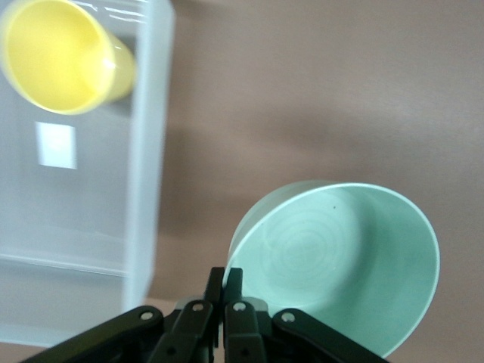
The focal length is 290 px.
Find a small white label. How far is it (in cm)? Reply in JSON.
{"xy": [56, 139], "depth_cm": 30.4}
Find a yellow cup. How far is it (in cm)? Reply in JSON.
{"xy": [63, 60], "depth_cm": 25.7}
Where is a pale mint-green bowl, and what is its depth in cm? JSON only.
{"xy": [345, 253], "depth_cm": 20.0}
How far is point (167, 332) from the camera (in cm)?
9.8
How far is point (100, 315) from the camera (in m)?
0.295
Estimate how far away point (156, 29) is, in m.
0.203
